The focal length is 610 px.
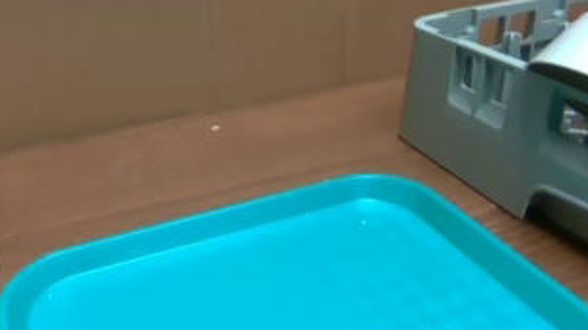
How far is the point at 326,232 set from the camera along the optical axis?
436 mm

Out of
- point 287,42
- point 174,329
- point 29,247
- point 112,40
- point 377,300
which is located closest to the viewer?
point 174,329

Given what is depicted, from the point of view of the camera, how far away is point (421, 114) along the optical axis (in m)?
0.54

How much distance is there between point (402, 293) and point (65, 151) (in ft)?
1.16

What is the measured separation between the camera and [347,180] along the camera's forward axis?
18.49 inches

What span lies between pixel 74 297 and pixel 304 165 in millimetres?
232

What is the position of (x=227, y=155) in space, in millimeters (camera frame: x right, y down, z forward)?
(-61, -8, 550)

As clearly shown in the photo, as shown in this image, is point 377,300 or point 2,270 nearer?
point 377,300

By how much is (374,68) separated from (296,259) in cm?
34.5

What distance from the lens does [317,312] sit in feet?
1.19

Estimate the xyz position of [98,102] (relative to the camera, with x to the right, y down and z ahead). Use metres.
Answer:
(-0.195, -0.062, 0.594)

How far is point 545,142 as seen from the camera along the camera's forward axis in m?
0.42

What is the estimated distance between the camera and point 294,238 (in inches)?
16.90

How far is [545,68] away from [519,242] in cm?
11.5

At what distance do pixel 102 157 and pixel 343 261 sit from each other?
10.40 inches

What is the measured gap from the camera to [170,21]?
0.58 metres

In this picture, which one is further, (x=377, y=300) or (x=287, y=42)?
(x=287, y=42)

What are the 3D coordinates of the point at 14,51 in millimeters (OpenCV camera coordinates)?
(-259, -105, 543)

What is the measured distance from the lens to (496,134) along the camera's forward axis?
46.2 cm

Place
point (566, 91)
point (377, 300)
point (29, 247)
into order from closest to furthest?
point (377, 300) < point (566, 91) < point (29, 247)

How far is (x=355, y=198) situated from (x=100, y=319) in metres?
0.21

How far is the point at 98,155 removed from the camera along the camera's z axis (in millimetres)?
557

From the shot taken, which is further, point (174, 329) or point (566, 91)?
point (566, 91)
